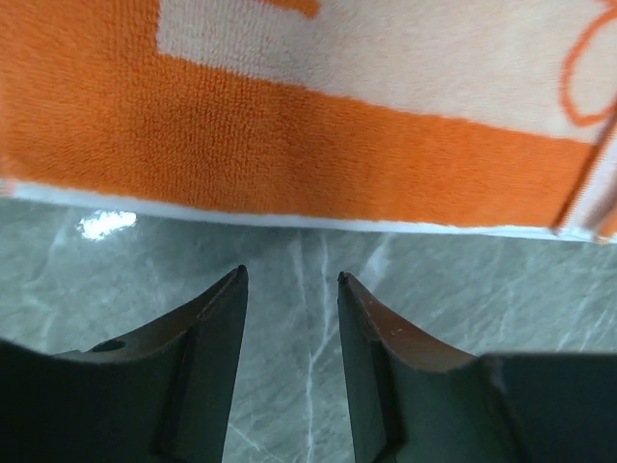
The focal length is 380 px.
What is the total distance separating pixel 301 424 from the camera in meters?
0.226

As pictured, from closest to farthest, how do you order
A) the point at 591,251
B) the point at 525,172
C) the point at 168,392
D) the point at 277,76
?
1. the point at 168,392
2. the point at 277,76
3. the point at 525,172
4. the point at 591,251

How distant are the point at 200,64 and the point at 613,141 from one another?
0.630 feet

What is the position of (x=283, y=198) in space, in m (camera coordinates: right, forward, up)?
(-0.009, 0.149, 0.014)

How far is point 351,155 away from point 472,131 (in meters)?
0.053

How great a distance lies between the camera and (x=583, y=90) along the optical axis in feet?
0.534

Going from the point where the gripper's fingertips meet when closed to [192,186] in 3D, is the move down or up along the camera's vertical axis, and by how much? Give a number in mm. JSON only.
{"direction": "up", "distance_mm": 35}

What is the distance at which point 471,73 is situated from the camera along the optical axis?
0.464 ft

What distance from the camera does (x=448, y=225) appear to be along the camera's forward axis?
17.7 cm

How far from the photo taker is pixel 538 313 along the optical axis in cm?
25.2

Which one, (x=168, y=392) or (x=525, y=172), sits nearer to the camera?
(x=168, y=392)

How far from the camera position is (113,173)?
0.406ft

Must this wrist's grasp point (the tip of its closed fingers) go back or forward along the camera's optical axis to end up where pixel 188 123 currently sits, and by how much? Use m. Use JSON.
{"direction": "back", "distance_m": 0.026}

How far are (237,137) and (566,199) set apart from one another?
167 millimetres

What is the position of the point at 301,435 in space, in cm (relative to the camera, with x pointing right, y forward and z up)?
(-0.4, 23.1, -12.4)

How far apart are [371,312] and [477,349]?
0.609 ft

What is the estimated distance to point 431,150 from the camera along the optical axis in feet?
0.502

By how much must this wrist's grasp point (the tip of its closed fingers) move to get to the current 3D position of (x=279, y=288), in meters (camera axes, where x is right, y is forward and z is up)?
(-0.007, 0.024, -0.007)

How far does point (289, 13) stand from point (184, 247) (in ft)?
0.300

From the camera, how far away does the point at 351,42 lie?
12.4 cm

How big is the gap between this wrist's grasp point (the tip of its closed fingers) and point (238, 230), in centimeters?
2.9

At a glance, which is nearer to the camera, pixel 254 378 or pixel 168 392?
pixel 168 392

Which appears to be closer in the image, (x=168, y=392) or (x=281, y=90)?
(x=168, y=392)

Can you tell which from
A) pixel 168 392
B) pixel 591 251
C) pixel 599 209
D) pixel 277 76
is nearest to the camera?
pixel 168 392

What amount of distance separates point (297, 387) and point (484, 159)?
0.494ft

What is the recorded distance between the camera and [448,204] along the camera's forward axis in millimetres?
170

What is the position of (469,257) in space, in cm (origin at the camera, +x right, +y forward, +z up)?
(8.8, 20.4, -1.3)
